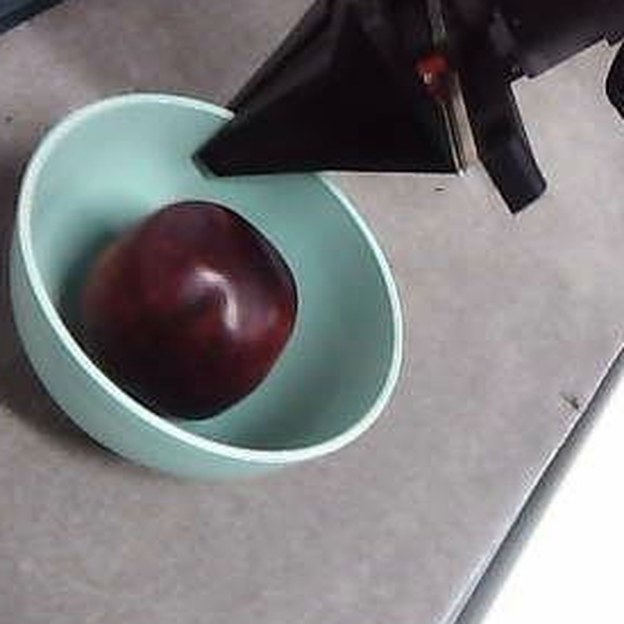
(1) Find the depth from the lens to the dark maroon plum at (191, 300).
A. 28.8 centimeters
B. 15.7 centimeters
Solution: A
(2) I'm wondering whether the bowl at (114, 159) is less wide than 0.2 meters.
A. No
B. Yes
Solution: B
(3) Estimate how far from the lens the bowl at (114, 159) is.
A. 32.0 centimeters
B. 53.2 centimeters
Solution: A
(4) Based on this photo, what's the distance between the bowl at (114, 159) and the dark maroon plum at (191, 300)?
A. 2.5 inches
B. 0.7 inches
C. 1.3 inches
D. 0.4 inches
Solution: A
